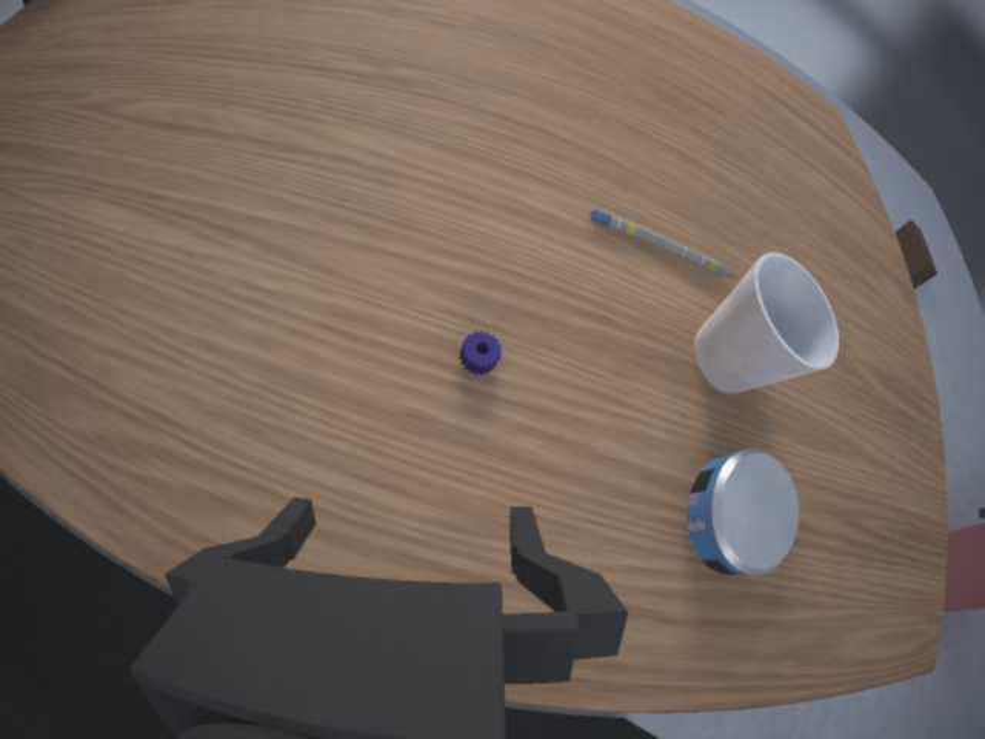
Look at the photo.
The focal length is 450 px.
forward distance from the fingertips along the gripper's pointing direction to the can located at (742, 513) ... 3.4 in.
the pen located at (659, 242) left-right relation to gripper ... Right.
wrist-cam vertical offset from the tool axis to the cup located at (750, 336) ... 1.7 in up.
L/R of the can located at (742, 513) w.r.t. gripper ... Right.
wrist image vertical delta from the tool axis to the gear located at (482, 347) ... 1.2 in up.
distance from fingertips to the surface at (691, 410) ... 9.2 in.
the surface at (739, 608) left or right of hand ... Right.
